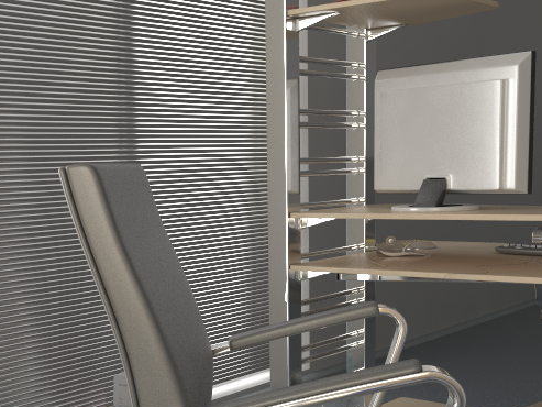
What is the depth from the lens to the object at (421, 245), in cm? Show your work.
Edges: (403, 244), (435, 244)
Actual size parallel to the image plane ≈ 10.8 cm
Apparent size = 435 - 403 = 32 px
Focal length ≈ 970 px
Distance from the camera = focal length * actual size / apparent size = 970 * 10.8 / 32 = 327.4 cm
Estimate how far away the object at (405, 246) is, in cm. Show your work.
Edges: (376, 245), (431, 251)
Actual size parallel to the image plane ≈ 17.8 cm
Apparent size = sqrt((431 - 376)^2 + (251 - 245)^2) = 55 px
Distance from the camera = focal length * actual size / apparent size = 970 * 17.8 / 55 = 313.9 cm
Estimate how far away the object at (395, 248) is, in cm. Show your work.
Edges: (375, 247), (420, 247)
Actual size parallel to the image plane ≈ 14.8 cm
Apparent size = 420 - 375 = 45 px
Distance from the camera = focal length * actual size / apparent size = 970 * 14.8 / 45 = 319.0 cm
